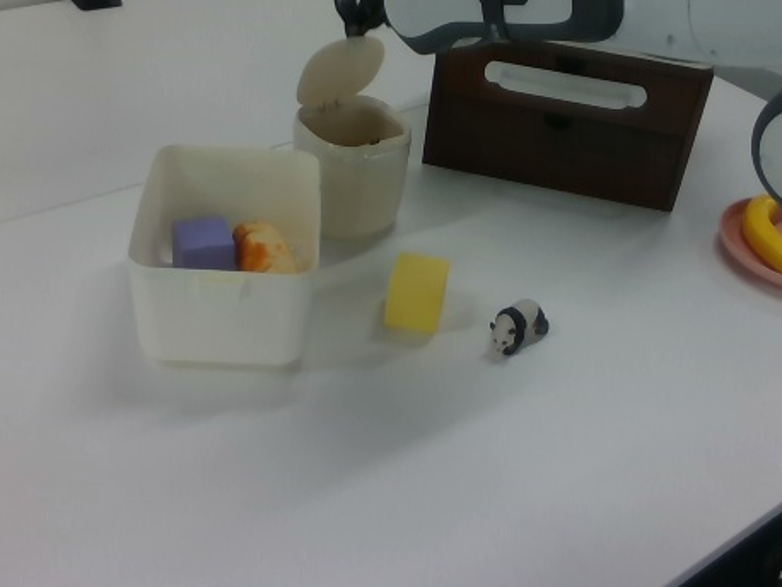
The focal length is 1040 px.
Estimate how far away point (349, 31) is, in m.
1.217
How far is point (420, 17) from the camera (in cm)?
90.0
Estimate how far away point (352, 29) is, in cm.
121.5
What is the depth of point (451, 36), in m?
0.894
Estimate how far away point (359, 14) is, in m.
1.180
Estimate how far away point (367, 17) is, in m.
1.164
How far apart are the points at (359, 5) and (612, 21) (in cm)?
46.2
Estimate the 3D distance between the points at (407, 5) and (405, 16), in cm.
1.0
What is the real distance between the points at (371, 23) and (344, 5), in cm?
7.7
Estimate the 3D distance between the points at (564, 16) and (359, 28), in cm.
44.5
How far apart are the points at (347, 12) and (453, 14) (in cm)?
29.6
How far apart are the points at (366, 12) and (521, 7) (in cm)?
37.4
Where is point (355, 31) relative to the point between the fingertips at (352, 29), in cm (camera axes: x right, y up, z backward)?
0.5, -0.6, 2.2
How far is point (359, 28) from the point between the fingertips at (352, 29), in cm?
3.2
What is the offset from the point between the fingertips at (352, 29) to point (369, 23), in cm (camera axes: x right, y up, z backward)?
2.1, 0.3, 3.0
